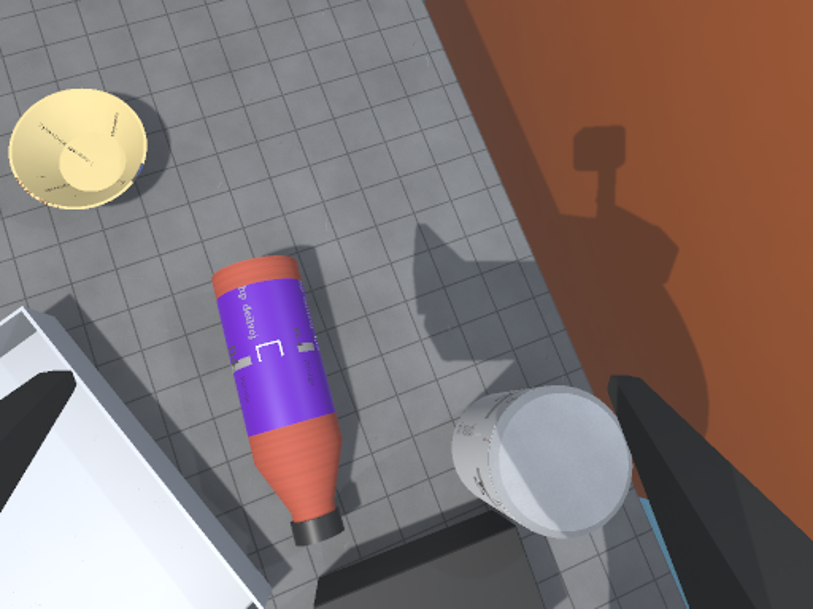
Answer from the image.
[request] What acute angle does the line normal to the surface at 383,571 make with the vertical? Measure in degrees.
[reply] approximately 89 degrees
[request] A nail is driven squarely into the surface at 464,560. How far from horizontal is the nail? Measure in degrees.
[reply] approximately 90 degrees
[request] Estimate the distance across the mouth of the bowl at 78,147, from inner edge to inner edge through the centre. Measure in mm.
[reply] approximately 82 mm
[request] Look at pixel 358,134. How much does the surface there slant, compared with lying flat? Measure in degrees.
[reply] approximately 0 degrees
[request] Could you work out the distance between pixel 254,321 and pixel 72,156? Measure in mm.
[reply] approximately 188 mm
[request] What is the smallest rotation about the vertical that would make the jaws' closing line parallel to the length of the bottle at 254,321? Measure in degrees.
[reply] approximately 74 degrees
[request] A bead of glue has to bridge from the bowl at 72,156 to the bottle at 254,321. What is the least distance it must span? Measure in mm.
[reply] approximately 83 mm
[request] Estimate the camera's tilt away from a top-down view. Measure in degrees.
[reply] approximately 12 degrees
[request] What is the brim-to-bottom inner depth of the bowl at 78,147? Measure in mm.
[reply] approximately 21 mm
